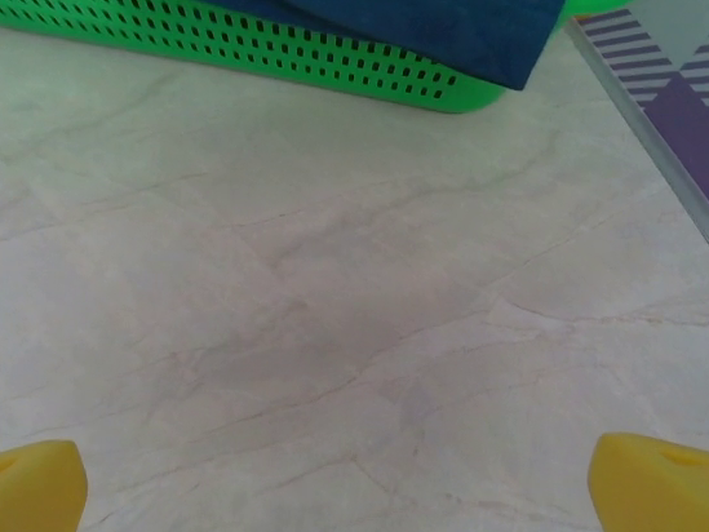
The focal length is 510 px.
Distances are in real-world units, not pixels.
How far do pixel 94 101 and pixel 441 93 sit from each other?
17.6cm

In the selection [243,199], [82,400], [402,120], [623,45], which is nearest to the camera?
[82,400]

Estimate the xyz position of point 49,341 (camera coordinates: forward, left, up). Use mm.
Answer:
(193, 121, -30)

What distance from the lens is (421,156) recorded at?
0.848 feet

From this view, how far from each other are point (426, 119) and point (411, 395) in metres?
0.147

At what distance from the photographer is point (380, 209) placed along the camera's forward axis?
24.1cm

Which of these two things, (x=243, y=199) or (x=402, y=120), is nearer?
(x=243, y=199)

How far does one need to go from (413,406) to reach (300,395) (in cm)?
4.5

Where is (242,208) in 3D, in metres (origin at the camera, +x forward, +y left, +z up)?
(0.232, 0.052, 0.026)

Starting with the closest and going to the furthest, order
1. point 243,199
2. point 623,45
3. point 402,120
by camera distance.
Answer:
point 243,199 < point 402,120 < point 623,45

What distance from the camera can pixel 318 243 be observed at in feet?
0.749

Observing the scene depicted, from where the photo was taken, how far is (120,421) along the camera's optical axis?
0.599 feet

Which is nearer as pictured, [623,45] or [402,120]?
[402,120]

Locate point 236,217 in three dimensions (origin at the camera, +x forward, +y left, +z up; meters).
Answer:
(0.229, 0.054, 0.022)

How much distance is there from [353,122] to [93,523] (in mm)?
210

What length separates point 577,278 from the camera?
23.6 cm

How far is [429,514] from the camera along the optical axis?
18.1cm

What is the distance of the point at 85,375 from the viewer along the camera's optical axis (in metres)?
0.189

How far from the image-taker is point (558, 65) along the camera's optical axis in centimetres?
30.5

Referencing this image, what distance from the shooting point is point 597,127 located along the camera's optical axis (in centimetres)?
28.3

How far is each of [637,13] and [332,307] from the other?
0.316 metres

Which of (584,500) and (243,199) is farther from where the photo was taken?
(243,199)

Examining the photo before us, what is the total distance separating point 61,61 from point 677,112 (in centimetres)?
38.0
